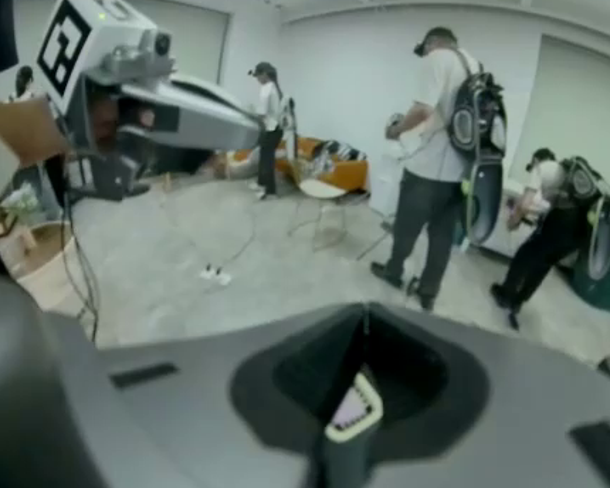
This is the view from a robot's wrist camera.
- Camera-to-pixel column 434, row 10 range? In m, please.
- 1.23 m
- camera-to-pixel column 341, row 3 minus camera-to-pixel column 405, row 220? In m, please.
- 0.72 m
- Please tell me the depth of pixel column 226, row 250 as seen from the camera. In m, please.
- 1.93 m
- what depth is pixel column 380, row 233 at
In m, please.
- 2.21 m
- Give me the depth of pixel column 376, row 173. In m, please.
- 2.44 m
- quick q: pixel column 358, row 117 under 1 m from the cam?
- No
